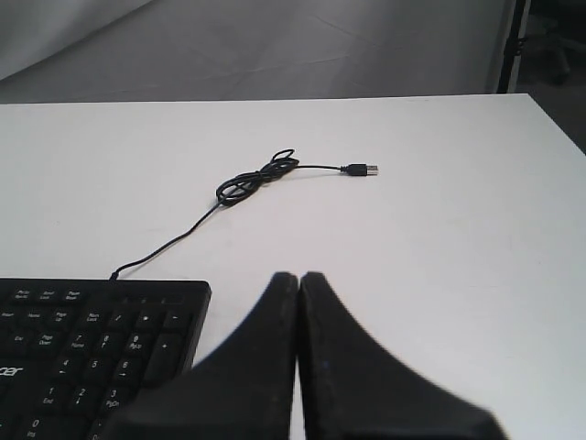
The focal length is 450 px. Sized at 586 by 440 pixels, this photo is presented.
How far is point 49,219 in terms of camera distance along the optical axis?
0.458m

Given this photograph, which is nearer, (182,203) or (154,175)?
(182,203)

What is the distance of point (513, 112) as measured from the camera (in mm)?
638

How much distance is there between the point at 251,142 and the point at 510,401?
412 mm

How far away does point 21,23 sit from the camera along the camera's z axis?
1046mm

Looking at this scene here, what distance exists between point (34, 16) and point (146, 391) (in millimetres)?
1062

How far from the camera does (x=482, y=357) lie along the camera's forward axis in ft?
1.022

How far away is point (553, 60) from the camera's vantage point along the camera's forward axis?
2.952 m

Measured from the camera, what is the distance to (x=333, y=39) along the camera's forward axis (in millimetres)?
1094

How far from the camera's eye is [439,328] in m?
0.332

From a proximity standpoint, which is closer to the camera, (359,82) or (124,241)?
(124,241)

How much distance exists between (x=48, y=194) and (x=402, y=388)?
51.8 cm

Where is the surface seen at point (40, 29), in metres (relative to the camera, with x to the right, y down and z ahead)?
(-0.583, -0.399, 1.056)

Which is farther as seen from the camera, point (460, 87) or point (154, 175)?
point (460, 87)

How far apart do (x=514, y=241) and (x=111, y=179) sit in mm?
428

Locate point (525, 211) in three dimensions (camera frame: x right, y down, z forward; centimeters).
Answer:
(22.9, 0.9, 44.7)

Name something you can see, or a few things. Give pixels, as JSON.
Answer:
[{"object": "cable coil", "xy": [256, 178]}]

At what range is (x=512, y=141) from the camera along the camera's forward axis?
566 millimetres
